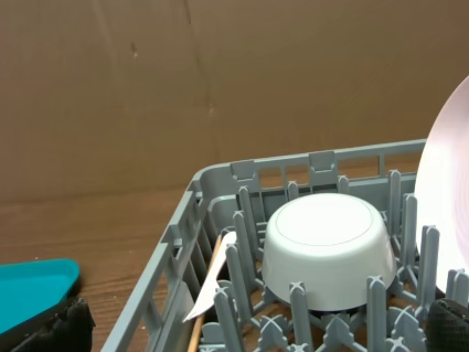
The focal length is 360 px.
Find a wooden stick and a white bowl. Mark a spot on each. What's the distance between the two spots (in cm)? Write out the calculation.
Wooden stick: at (196, 330), depth ≈ 30.1 cm
White bowl: at (326, 241), depth ≈ 27.4 cm
Offset in the image plane ≈ 13.1 cm
Depth offset = 30.1 - 27.4 = 2.7 cm
Total distance = sqrt(offset in the image plane^2 + depth offset^2) = sqrt(13.1^2 + 2.7^2) = 13.4 cm
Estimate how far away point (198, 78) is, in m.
0.570
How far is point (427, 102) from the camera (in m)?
0.556
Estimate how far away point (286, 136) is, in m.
0.600
